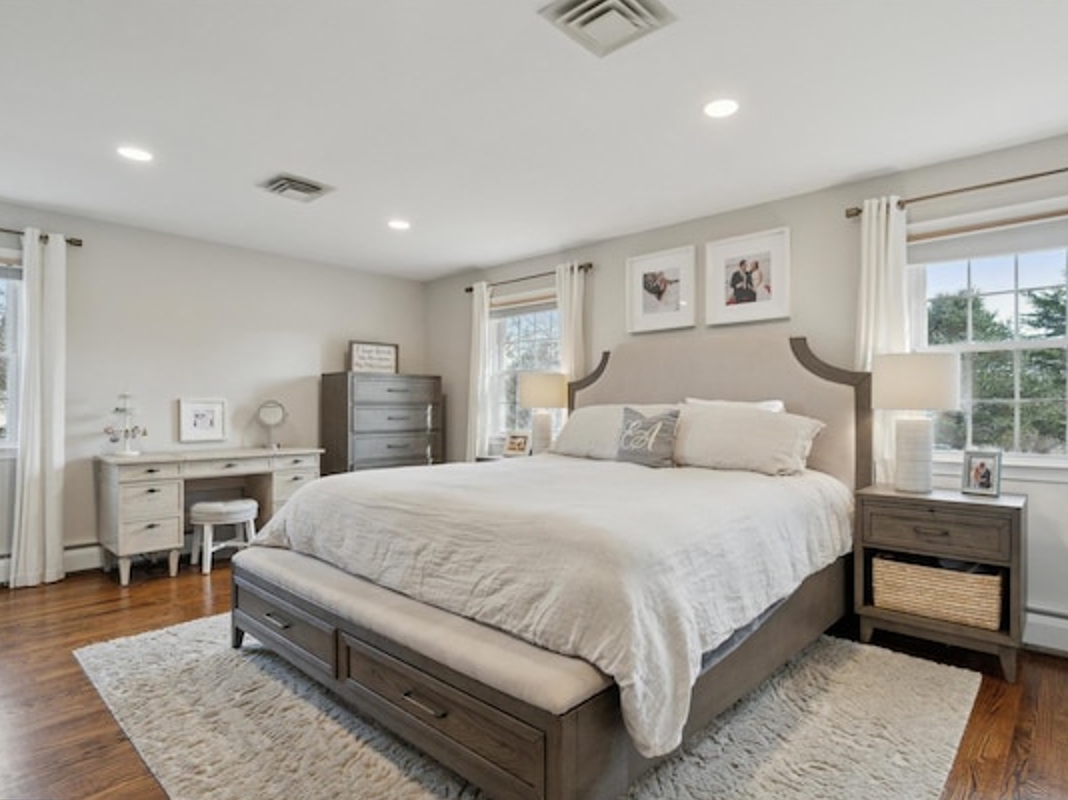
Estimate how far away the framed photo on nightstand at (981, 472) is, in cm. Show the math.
Opposite edges: (981, 449), (981, 496)
Real size: about 21.3 cm
Size in the image = 496 - 449 = 47 px
Focal length: about 600 px
Distance = focal length * real size / size in the image = 600 * 21.3 / 47 = 271.9 cm
